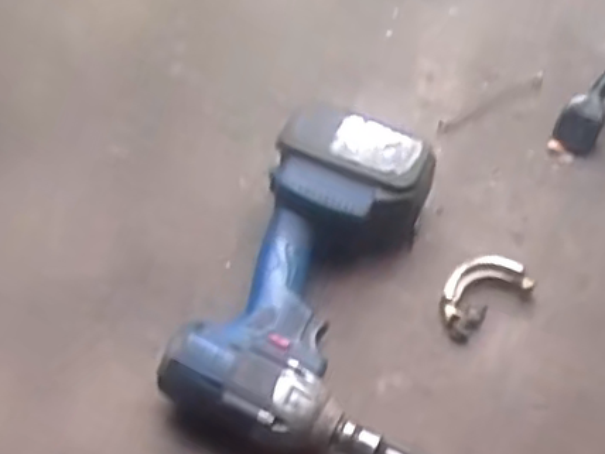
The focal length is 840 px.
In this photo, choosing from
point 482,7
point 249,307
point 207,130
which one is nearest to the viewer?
point 249,307

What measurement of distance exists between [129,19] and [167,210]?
8.03 inches

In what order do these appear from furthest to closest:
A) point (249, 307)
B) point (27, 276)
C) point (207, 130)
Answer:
point (207, 130) > point (27, 276) > point (249, 307)

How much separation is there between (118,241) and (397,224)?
22.4 cm

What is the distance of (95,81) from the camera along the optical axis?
2.469 feet

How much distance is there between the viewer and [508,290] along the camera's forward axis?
0.633 metres

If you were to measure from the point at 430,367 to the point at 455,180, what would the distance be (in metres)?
0.166

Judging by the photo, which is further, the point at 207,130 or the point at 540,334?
the point at 207,130

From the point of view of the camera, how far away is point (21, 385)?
1.952ft

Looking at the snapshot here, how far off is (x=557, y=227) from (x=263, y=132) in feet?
0.825

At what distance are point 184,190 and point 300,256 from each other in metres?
0.138

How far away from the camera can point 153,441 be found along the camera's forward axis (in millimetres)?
564

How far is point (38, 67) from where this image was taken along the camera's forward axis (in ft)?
2.482

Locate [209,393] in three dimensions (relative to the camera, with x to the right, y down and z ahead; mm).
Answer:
(-60, 109, 538)

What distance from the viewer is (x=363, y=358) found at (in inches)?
23.96

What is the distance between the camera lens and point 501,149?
2.313ft

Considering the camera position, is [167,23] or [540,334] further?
[167,23]

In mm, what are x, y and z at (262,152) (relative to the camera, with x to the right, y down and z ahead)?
(-32, -60, 700)

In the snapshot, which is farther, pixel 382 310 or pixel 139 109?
pixel 139 109

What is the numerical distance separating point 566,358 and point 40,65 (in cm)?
50.7

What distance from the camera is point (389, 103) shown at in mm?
731

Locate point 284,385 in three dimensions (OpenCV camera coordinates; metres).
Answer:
(-0.011, 0.102, 0.533)

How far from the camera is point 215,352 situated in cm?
54.7
